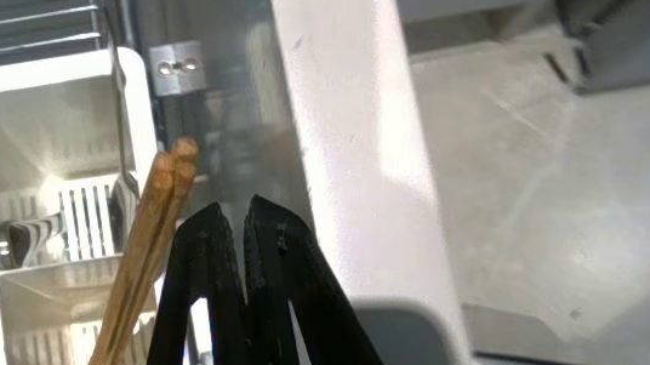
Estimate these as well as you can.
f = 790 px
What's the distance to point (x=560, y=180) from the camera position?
~97.6 centimetres.
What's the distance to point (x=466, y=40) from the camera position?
~96.5 centimetres.
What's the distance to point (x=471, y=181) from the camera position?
~95.0 centimetres.
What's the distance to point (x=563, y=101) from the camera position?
~98.8 centimetres.
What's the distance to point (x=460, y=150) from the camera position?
~95.1 centimetres.
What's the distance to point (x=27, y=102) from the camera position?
~31.8 centimetres.
